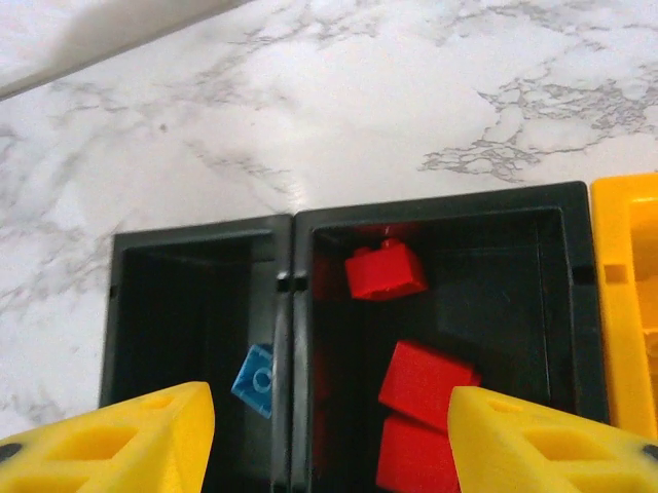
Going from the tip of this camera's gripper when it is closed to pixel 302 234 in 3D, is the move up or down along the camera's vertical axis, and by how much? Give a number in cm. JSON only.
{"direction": "up", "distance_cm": 4.3}

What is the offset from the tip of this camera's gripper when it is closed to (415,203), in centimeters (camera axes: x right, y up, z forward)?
(3.6, 5.5, 7.7)

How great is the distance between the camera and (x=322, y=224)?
185 mm

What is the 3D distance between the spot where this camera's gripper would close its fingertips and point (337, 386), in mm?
110

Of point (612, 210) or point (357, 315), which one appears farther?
point (357, 315)

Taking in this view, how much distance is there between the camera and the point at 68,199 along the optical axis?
0.384 m

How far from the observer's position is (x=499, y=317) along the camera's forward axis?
0.219 metres

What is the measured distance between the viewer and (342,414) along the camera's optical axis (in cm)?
20.2

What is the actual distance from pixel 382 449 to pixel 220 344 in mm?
137

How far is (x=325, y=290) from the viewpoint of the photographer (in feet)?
0.638

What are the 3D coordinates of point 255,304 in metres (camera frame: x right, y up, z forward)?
(-0.051, -0.038, 0.280)

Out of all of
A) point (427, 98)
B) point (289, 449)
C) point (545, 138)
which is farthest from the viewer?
point (427, 98)

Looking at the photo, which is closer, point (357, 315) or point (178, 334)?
point (357, 315)

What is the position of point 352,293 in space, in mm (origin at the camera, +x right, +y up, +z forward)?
(12, -22, 203)

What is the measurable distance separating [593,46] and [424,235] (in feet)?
0.492

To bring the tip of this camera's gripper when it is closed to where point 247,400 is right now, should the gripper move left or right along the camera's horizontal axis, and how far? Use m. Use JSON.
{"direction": "left", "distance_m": 0.050}

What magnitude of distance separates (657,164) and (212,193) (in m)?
0.281

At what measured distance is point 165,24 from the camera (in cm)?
37.0

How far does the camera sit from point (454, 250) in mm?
232

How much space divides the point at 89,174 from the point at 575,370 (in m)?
0.408

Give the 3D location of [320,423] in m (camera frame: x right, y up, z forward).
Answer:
(-0.004, -0.077, 0.179)

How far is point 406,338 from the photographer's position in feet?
0.774

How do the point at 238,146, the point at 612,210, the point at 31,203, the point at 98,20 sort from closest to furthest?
1. the point at 612,210
2. the point at 238,146
3. the point at 98,20
4. the point at 31,203

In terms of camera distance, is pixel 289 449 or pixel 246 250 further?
pixel 246 250

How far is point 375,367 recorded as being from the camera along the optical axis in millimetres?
238

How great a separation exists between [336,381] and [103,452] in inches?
5.38

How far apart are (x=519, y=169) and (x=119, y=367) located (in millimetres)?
251
